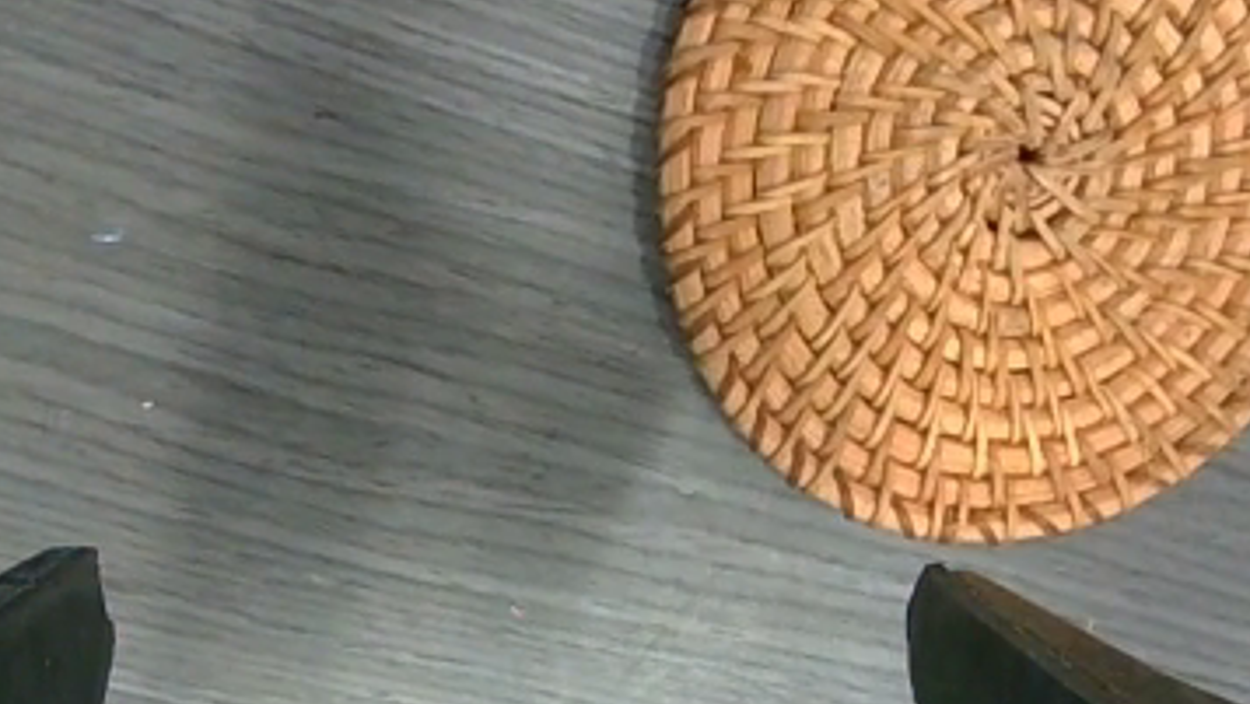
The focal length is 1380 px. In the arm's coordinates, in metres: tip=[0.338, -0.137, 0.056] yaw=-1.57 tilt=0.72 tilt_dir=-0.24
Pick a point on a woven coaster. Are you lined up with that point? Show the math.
Woven coaster: pixel (1020, 134)
Going straight down, the gripper lands at: (446, 498)
Error right in the picture ≈ 0.078 m
Error up in the picture ≈ 0.050 m
Picture right, in the arm's axes = (cos(yaw), sin(yaw)) = (cos(-1.57), sin(-1.57)) = (0.001, -1.000)
Picture up, in the arm's axes = (-sin(yaw), cos(yaw)) = (1.000, 0.001)
Move = error right × picture right + error up × picture up = 0.078 × (0.001, -1.000) + 0.050 × (1.000, 0.001) = (0.050, -0.078) m
Target = tip + move = (0.338, -0.137) + (0.050, -0.078) = (0.388, -0.215) m
Length of the move = √(0.050² + (-0.078)²) = 0.093 m
Lined up (within 0.02 m)? 0.093 ≥ 0.02, so no
